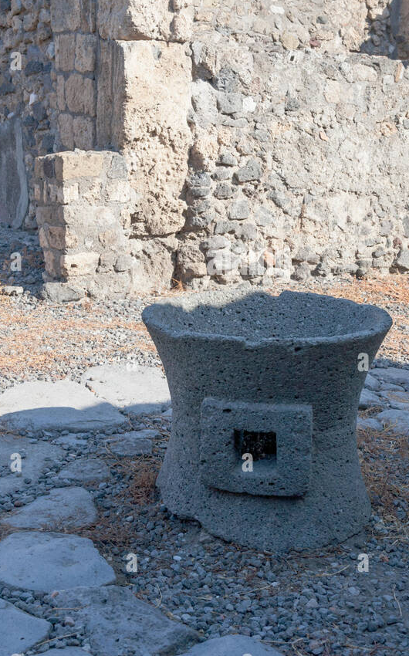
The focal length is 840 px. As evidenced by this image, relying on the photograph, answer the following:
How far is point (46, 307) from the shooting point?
5.61 m

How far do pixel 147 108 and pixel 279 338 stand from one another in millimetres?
3437

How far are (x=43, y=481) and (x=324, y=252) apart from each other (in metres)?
4.02

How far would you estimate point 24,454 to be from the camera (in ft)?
11.7

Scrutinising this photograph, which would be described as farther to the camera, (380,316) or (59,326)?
(59,326)

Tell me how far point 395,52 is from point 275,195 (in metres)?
4.28

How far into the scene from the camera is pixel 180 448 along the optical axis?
3082mm

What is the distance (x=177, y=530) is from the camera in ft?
9.80

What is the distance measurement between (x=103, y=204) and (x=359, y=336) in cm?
329

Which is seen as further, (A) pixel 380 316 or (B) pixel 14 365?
(B) pixel 14 365

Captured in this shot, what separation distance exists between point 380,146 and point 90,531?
4.89 m

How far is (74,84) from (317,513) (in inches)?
167

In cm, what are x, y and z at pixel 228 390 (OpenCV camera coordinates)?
(8, 21, 287)

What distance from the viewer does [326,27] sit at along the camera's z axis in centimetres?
846

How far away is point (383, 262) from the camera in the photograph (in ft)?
23.5

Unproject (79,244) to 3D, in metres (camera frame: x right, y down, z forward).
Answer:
(-0.83, -0.56, 5.69)

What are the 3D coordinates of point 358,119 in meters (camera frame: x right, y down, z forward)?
(1.25, -1.70, 6.75)

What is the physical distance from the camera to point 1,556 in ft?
9.00

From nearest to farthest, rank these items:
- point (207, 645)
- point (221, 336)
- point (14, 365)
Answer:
point (207, 645)
point (221, 336)
point (14, 365)

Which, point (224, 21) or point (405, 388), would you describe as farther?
point (224, 21)

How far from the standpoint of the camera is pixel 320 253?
22.4ft

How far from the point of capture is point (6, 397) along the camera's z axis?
4160 mm

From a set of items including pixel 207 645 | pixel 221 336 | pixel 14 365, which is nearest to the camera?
pixel 207 645
